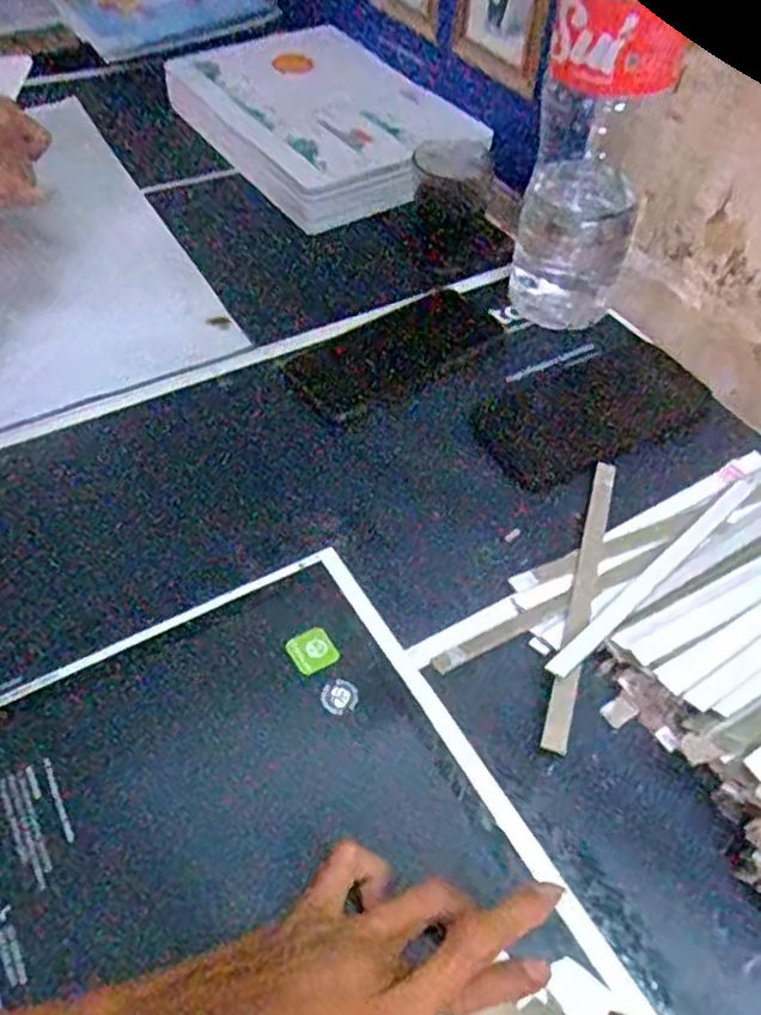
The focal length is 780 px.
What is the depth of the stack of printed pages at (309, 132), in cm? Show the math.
Edges: (165, 63), (491, 142)
Physical size across the view ≈ 34.7 cm
Size in the image = √((491 − 165)² + (142 − 63)²) = 335 px
Depth = focal length × physical size / size in the image = 780 × 34.7 / 335 = 80.8 cm
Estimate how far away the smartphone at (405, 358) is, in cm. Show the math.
Edges: (302, 398), (491, 316)
Physical size across the view ≈ 16.1 cm
Size in the image = √((491 − 302)² + (398 − 316)²) = 206 px
Depth = focal length × physical size / size in the image = 780 × 16.1 / 206 = 61.0 cm
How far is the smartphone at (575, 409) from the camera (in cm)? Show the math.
Edges: (487, 454), (682, 368)
Physical size across the view ≈ 16.0 cm
Size in the image = √((682 − 487)² + (454 − 368)²) = 213 px
Depth = focal length × physical size / size in the image = 780 × 16.0 / 213 = 58.6 cm
